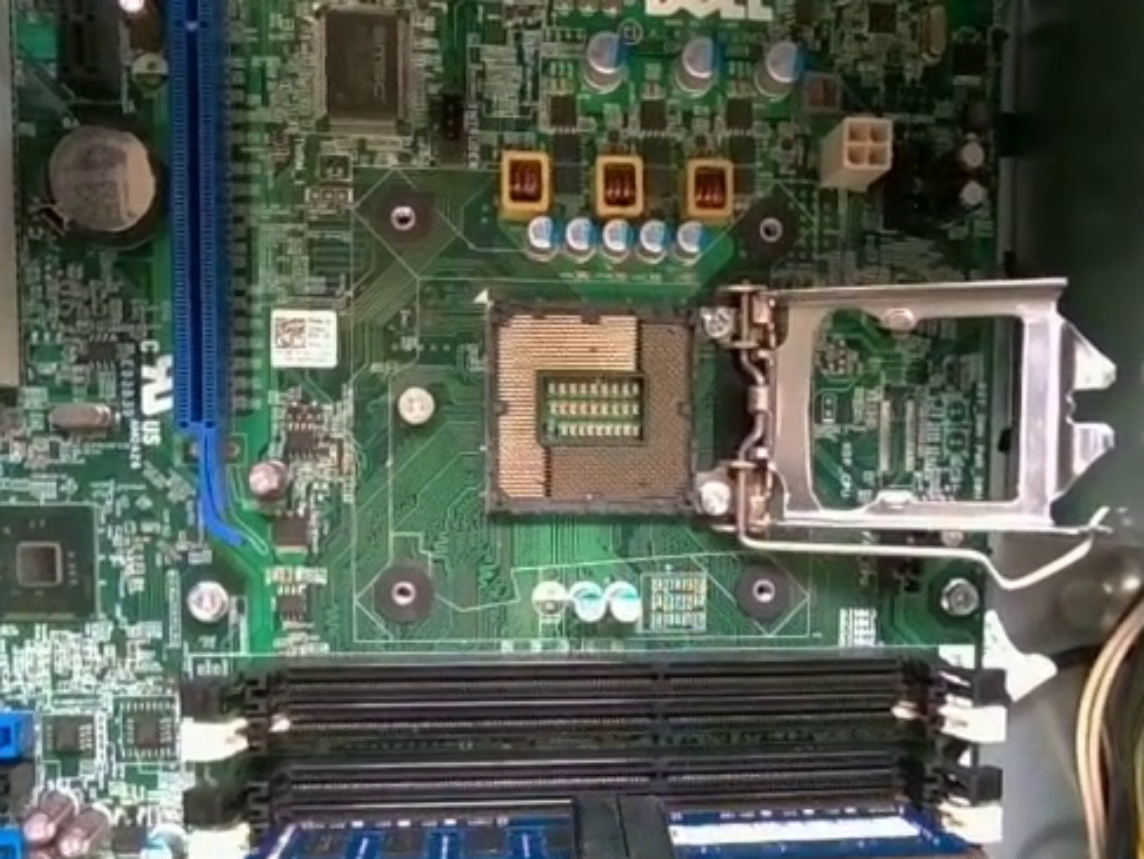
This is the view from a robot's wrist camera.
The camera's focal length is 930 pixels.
Could you estimate how far the small white connector @ (858, 149) is from the camera? Give it in cm. -> 18.1 cm
How much jaw opening does the small white connector @ (858, 149) require? Give it in cm. -> 1.3 cm
how far is the small white connector @ (858, 149) from the motherboard @ (271, 316) in real life
Give it in cm. -> 12.0 cm
Estimate the distance from the camera to the motherboard. Give it in cm. -> 18.3 cm
